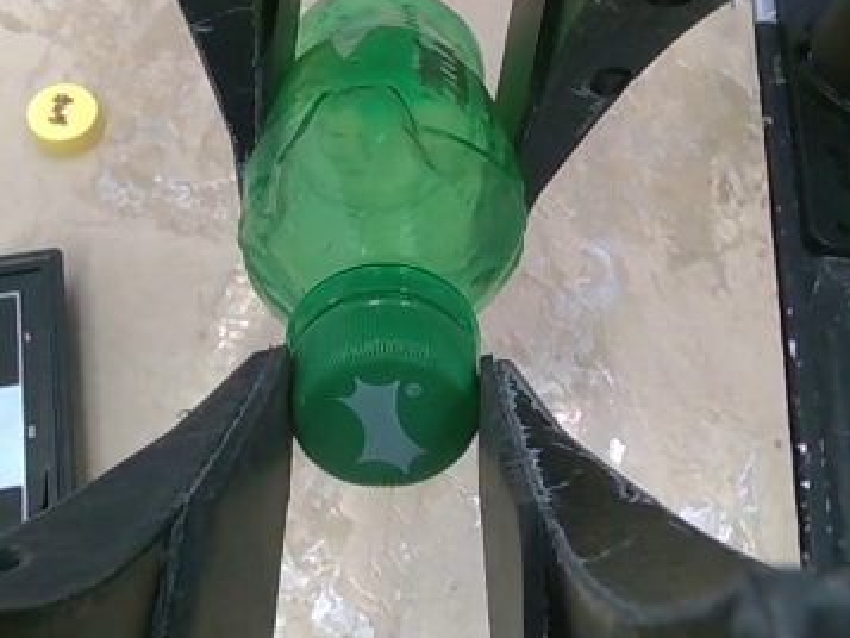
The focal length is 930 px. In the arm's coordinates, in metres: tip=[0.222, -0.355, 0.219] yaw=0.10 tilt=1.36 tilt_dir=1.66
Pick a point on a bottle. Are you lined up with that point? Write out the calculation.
Bottle: pixel (384, 189)
Spot straight below the gripper: (382, 379)
Gap right in the image: about 0.000 m
Gap up in the image: about 0.038 m
Image right, in the arm's axes = (cos(yaw), sin(yaw)) = (cos(0.10), sin(0.10)) = (0.995, 0.100)
Image up, in the arm's axes = (-sin(yaw), cos(yaw)) = (-0.100, 0.995)
Move = gap right * image right + gap up * image up = 0.000 * (0.995, 0.100) + 0.038 * (-0.100, 0.995) = (-0.004, 0.038) m
Target = tip + move = (0.222, -0.355) + (-0.004, 0.038) = (0.218, -0.317) m
Distance to move = sqrt((-0.004)^2 + 0.038^2) = 0.038 m
Lined up (within 0.02 m)? 0.038 >= 0.02, so no
